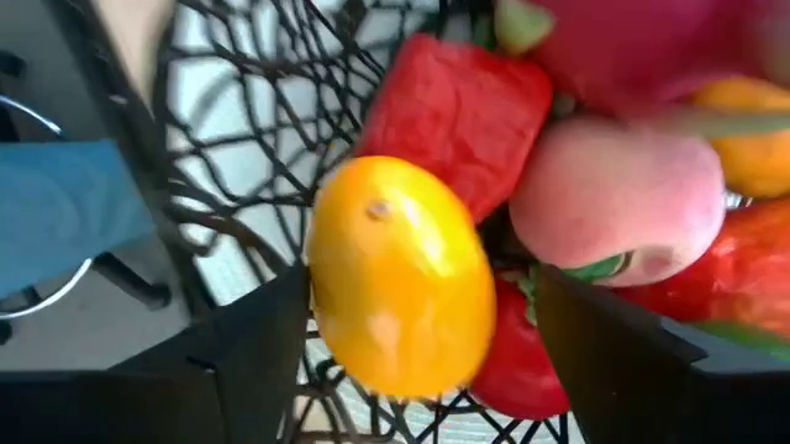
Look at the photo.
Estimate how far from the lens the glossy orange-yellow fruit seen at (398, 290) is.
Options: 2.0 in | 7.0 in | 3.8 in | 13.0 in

3.8 in

